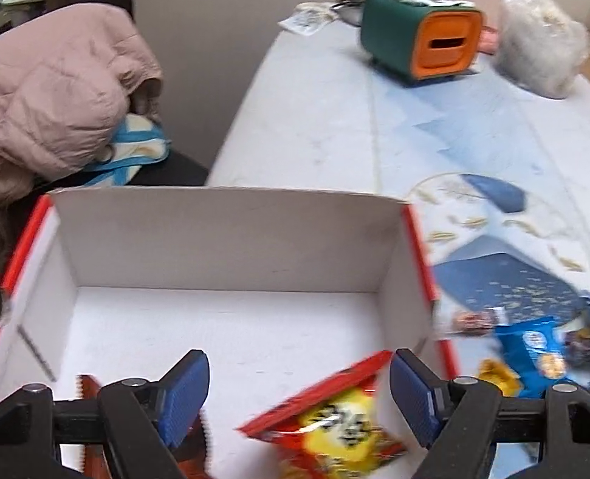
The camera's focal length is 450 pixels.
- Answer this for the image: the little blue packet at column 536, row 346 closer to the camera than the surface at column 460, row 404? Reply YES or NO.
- NO
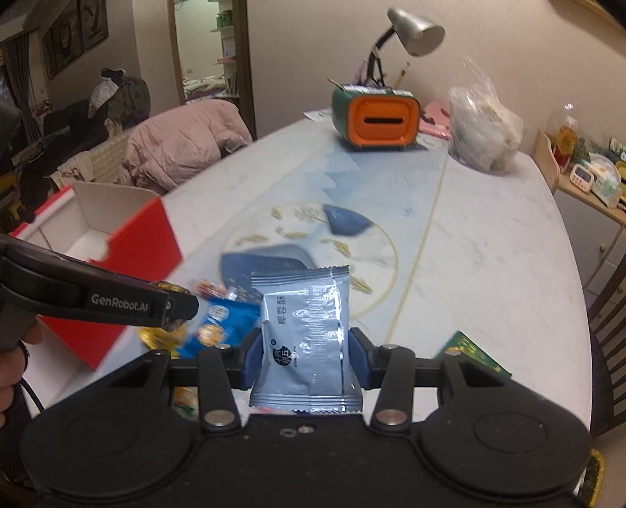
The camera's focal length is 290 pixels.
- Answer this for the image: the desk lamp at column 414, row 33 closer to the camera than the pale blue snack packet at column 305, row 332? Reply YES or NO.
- NO
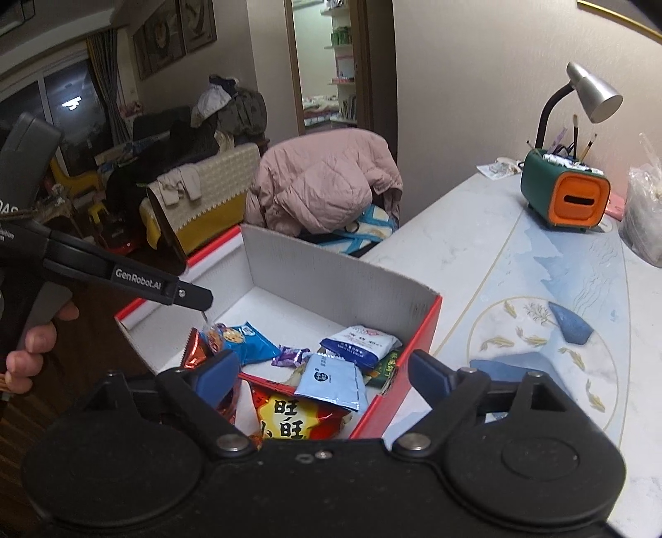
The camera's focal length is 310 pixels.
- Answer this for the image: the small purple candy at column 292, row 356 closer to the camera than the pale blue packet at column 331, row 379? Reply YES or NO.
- NO
